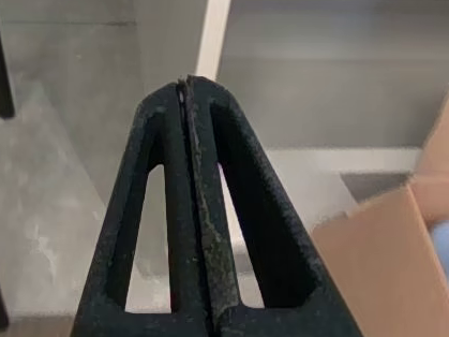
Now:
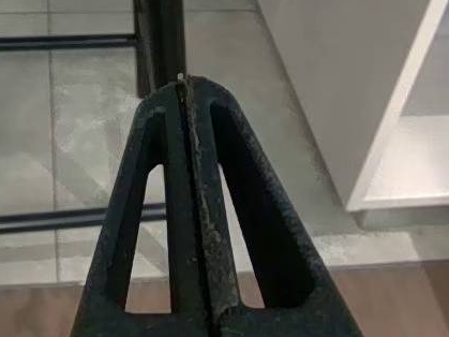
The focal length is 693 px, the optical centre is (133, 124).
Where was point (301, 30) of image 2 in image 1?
[152, 52]
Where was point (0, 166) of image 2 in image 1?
out of view
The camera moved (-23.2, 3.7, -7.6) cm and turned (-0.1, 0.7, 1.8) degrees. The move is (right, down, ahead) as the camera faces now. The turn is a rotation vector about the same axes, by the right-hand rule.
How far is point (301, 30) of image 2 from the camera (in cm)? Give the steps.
Same point in image 1: (152, 52)
Lens distortion: small
Corrected for the turn = (152, 52) rotated by (0.1, -0.7, -1.8) degrees = (141, 50)
Disparity in x = 141 - 301 = -160 px
Pixels from centre = 141 - 133 = 8 px
Depth = (focal length * move right - pixels from centre * move ahead) / disparity = (693 * (-23.2) - 8 * (-7.6)) / (-160) = (-16077.6 - (-60.8)) / (-160) = -16016.8 / (-160) = 100.1 cm
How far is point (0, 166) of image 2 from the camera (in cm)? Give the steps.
Same point in image 1: out of view, so can't triangulate
Depth by eye: about 102.6 cm
